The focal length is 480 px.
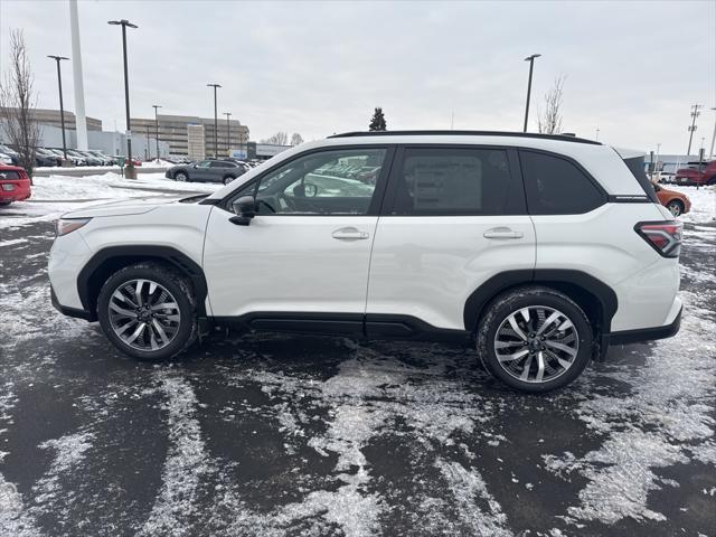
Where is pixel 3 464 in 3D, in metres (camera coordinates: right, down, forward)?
(-1.95, 1.08, 2.65)

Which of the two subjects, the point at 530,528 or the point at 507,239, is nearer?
the point at 530,528

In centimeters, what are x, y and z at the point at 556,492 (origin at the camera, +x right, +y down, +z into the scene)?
(104, 118, 253)

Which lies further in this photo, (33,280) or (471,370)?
(33,280)

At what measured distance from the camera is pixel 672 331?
3.54 meters

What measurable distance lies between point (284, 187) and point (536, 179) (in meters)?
1.92

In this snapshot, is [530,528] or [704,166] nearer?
[530,528]

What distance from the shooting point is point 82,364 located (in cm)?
399

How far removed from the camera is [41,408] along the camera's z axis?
3248 millimetres

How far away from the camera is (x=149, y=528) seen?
2223mm

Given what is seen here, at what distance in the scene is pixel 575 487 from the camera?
2.58 meters

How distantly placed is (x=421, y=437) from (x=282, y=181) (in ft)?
7.12

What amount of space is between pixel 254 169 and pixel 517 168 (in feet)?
6.54

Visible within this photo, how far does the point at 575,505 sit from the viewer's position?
244 cm

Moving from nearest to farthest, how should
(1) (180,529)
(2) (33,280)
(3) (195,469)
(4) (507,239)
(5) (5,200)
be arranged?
(1) (180,529) < (3) (195,469) < (4) (507,239) < (2) (33,280) < (5) (5,200)

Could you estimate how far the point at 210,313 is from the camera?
385cm

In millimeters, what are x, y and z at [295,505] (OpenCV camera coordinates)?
(-309, 1177, 2395)

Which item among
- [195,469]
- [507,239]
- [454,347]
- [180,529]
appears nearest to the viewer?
[180,529]

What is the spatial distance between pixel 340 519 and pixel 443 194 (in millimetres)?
2269

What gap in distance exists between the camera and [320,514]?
2334mm

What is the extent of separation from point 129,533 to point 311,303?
1.89 m

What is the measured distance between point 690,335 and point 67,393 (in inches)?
228

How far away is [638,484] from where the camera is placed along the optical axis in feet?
8.56
